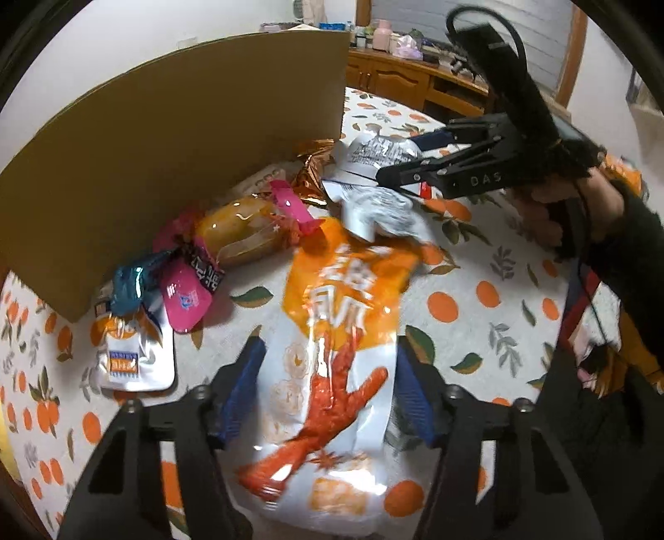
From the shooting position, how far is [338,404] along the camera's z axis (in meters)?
0.106

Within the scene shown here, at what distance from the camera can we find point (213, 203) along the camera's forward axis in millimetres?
177

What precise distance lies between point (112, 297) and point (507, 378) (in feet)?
0.772

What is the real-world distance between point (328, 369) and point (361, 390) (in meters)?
0.019

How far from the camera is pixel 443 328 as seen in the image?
135 millimetres

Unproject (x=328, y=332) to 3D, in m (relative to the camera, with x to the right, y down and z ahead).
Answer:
(0.000, 0.029, 0.127)

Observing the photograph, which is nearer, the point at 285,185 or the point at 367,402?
the point at 367,402

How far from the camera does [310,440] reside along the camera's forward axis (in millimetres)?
96

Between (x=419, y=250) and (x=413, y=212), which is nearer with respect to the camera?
(x=419, y=250)

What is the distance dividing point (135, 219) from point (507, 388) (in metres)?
0.255

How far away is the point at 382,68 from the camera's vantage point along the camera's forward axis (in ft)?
3.393

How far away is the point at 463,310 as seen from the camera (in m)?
0.141

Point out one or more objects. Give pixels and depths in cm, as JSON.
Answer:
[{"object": "teal wrapper", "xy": [133, 283], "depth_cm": 11.1}, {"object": "pink-wrapped bun", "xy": [245, 233], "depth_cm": 13.1}, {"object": "copper wrapper", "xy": [316, 162], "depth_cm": 18.2}, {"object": "white pouch", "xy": [133, 357], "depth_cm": 10.4}]

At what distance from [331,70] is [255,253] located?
0.172 m

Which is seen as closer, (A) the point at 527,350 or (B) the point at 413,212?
(A) the point at 527,350

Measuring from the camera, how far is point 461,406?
2.58 inches

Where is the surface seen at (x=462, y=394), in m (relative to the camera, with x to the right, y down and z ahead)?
(0.045, 0.041, 0.071)

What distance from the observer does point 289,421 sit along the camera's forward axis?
4.07 inches
